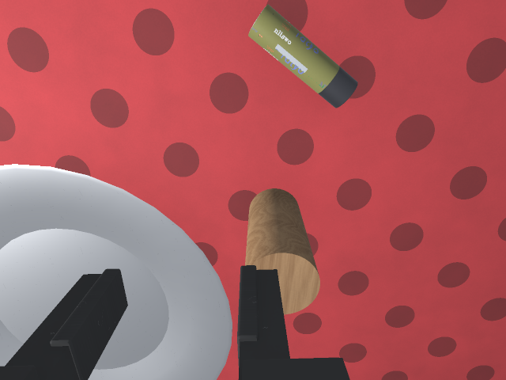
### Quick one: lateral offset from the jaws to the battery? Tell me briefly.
Around 5.3 cm right.

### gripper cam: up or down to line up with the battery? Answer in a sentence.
Camera frame says up.

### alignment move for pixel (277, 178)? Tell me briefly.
Roughly 4.4 cm right and 0.7 cm up.

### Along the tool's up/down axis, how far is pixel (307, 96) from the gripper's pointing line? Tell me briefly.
Around 6.1 cm up, I think.

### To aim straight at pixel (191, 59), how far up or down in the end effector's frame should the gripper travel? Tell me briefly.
A correction of 8.2 cm up.

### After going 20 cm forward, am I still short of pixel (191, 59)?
no

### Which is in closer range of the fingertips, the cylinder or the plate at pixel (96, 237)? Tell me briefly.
The cylinder.

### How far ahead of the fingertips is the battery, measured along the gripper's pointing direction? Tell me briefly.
8.2 cm along the approach axis.

